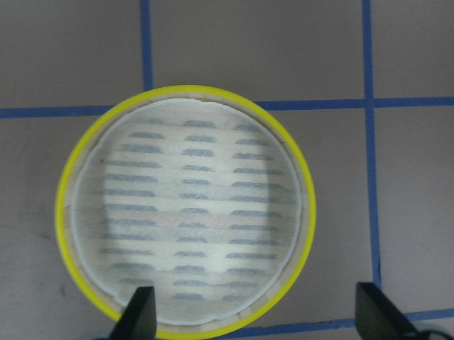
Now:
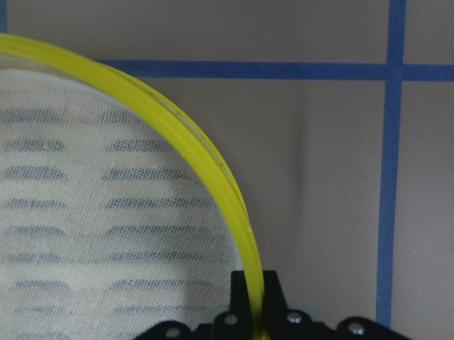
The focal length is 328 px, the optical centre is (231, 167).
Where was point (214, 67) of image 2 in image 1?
[271, 104]
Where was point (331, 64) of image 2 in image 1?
[335, 100]
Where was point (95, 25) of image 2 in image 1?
[204, 83]
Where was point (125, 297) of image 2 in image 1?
[234, 234]
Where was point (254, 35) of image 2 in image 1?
[292, 85]
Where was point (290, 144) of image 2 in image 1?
[315, 145]
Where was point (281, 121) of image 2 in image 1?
[310, 132]
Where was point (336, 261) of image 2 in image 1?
[346, 212]
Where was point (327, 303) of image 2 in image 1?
[342, 237]
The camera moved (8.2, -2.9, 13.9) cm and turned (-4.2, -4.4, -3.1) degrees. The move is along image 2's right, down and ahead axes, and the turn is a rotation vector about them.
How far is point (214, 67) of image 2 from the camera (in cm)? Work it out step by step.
In image 1: (271, 104)
Lens distortion: small
Corrected for the turn = (271, 104) rotated by (4.2, 4.4, 3.1) degrees = (302, 81)
Disparity in x = 302 - 214 = 88 px
Pixels from centre = 302 - 231 = 71 px
Depth = (focal length * move right - pixels from centre * move ahead) / disparity = (328 * 8.2 - 71 * 13.9) / 88 = (2689.6 - 986.9) / 88 = 1702.7 / 88 = 19.3 cm
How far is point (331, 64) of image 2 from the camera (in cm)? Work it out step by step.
In image 1: (335, 100)
Lens distortion: small
Corrected for the turn = (335, 100) rotated by (4.2, 4.4, 3.1) degrees = (370, 79)
Disparity in x = 370 - 331 = 39 px
Pixels from centre = 370 - 231 = 139 px
Depth = (focal length * move right - pixels from centre * move ahead) / disparity = (328 * 8.2 - 139 * 13.9) / 39 = (2689.6 - 1932.1) / 39 = 757.5 / 39 = 19.4 cm
